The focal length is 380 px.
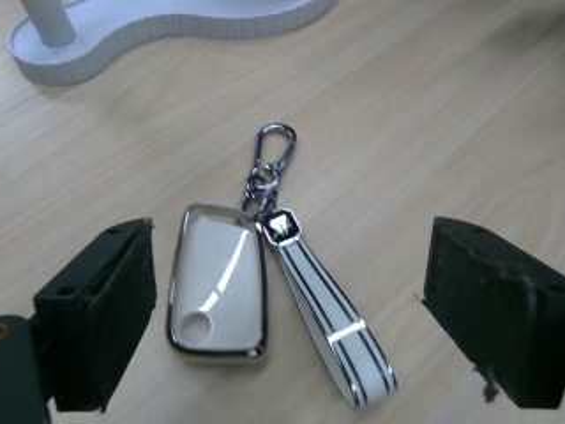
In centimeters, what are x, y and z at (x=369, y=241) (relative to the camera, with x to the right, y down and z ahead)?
(4.2, 1.4, 19.0)

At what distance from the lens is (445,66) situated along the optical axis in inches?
10.25

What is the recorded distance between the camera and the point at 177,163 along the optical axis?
20.4 centimetres

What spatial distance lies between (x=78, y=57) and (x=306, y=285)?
18.7 centimetres

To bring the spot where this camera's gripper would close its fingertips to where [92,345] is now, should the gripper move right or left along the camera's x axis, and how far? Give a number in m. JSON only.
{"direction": "left", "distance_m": 0.036}

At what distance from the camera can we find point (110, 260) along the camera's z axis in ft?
0.248

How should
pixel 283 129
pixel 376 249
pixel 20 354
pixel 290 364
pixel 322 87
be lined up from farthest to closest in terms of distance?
pixel 322 87, pixel 283 129, pixel 376 249, pixel 290 364, pixel 20 354

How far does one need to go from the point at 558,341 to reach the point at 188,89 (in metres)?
0.219

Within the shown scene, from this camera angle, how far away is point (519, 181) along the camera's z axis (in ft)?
0.707

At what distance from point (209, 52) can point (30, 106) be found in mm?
114

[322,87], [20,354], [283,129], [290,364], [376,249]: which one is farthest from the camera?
[322,87]

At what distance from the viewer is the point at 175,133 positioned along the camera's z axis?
0.214 meters

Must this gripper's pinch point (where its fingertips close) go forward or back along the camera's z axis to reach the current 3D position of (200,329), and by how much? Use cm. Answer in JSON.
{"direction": "forward", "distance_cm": 3.6}

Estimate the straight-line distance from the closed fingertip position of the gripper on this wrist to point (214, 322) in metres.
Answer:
0.061

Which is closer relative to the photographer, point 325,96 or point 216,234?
point 216,234

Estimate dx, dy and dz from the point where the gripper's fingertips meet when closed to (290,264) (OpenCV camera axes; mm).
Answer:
(0, 15, 56)

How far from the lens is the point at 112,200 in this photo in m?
0.190

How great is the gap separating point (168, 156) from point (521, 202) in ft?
0.624

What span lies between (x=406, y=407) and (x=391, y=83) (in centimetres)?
18.5

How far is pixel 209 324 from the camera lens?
151 mm

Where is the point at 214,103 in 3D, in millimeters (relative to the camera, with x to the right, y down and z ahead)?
(-41, -65, 228)

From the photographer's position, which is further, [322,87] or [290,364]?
[322,87]

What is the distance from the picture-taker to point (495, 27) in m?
0.286

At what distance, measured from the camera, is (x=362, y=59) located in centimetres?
25.8

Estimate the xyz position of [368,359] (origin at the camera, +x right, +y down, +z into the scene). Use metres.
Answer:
(0.031, 0.054, 0.142)

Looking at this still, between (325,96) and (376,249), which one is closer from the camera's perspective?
(376,249)

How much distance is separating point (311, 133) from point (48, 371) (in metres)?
0.183
